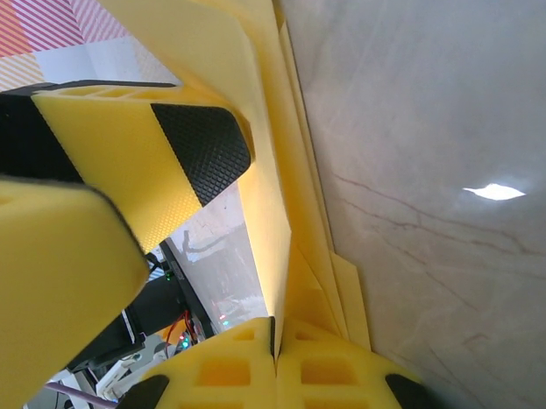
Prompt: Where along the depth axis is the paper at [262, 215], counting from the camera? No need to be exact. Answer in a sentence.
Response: The camera sees the paper at [262, 215] at a depth of 0.09 m.

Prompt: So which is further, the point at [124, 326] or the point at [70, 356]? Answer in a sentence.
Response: Comparing how far the point at [124, 326] and the point at [70, 356] are from the camera, the farther is the point at [124, 326].

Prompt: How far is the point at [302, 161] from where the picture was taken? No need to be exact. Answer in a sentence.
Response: The camera is separated from the point at [302, 161] by 0.07 m.

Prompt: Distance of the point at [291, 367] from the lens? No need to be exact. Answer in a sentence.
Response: Measured from the camera, the point at [291, 367] is 0.06 m away.

